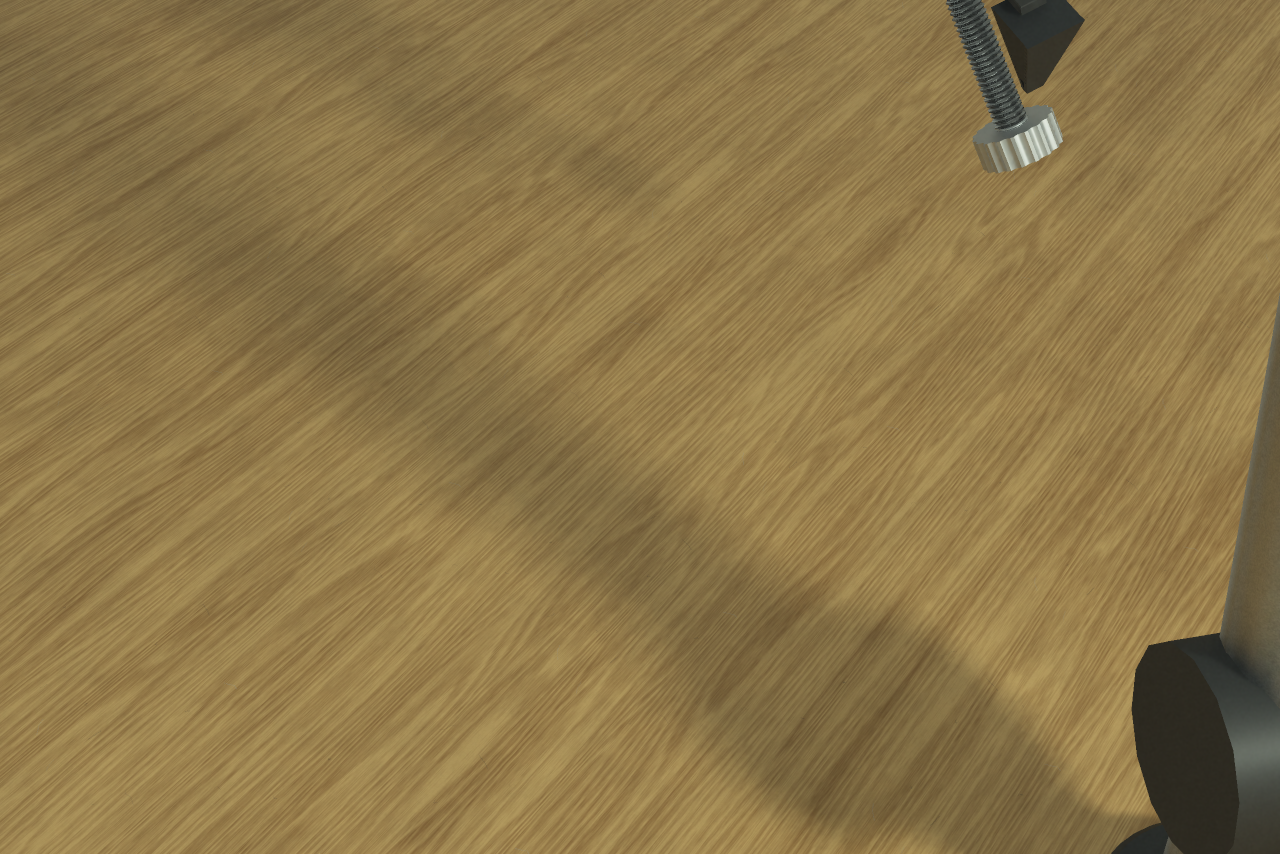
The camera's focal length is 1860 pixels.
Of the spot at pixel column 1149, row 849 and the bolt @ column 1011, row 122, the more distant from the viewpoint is the bolt @ column 1011, row 122.
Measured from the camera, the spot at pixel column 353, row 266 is 133.7 cm away.
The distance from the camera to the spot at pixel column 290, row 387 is 123.1 cm.
